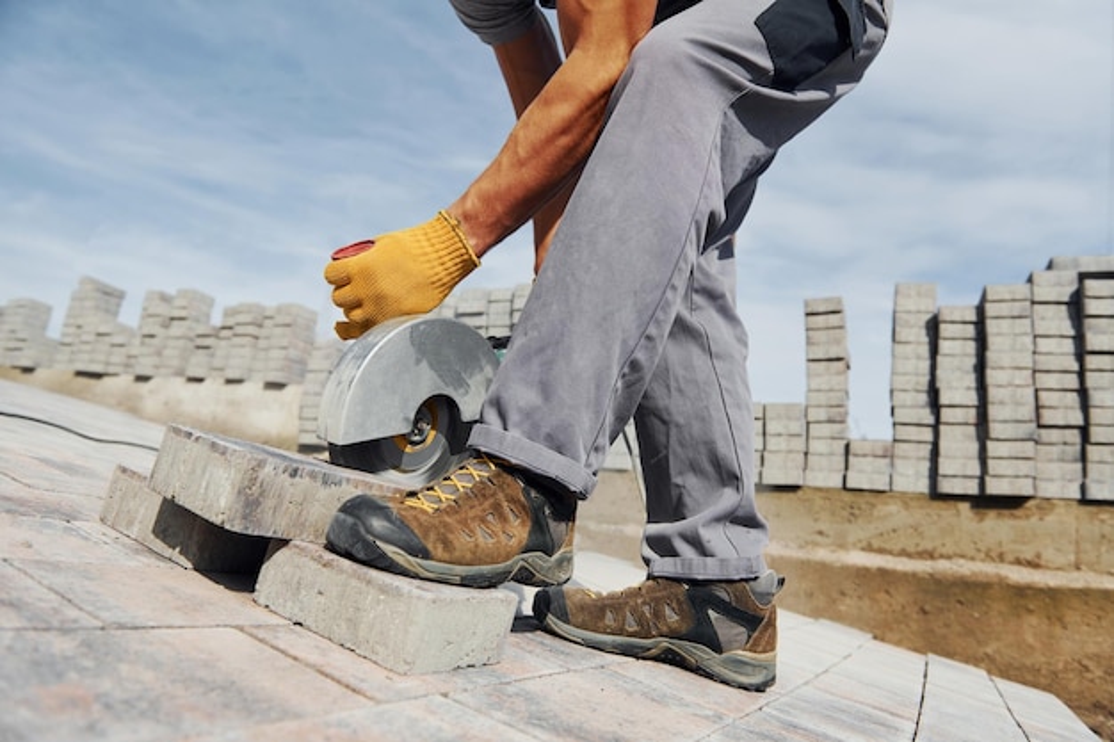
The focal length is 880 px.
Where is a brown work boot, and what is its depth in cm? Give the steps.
Location: (463, 529)
Endpoints: (330, 529), (572, 531)
Size in pixels = sqrt((572 - 330)^2 + (531 - 529)^2) = 242 px
Physical size: about 25.5 cm
Depth = focal length * physical size / size in pixels = 880 * 25.5 / 242 = 92.7 cm
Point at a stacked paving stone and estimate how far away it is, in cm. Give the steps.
Location: (1057, 383)
Endpoints: (1054, 271), (1061, 497)
Size in pixels = sqrt((1061 - 1054)^2 + (497 - 271)^2) = 226 px
Physical size: about 82.1 cm
Depth = focal length * physical size / size in pixels = 880 * 82.1 / 226 = 319.7 cm
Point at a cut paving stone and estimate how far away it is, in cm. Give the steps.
Location: (385, 611)
Endpoints: (258, 577), (504, 643)
Size in pixels = sqrt((504 - 258)^2 + (643 - 577)^2) = 255 px
Physical size: about 24.4 cm
Depth = focal length * physical size / size in pixels = 880 * 24.4 / 255 = 84.2 cm
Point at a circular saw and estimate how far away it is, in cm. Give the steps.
Location: (406, 399)
Endpoints: (339, 465), (476, 331)
Size in pixels = sqrt((476 - 339)^2 + (465 - 331)^2) = 192 px
Physical size: about 26.6 cm
Depth = focal length * physical size / size in pixels = 880 * 26.6 / 192 = 121.9 cm
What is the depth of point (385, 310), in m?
1.13
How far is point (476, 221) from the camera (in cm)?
113.6
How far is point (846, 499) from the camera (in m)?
3.52
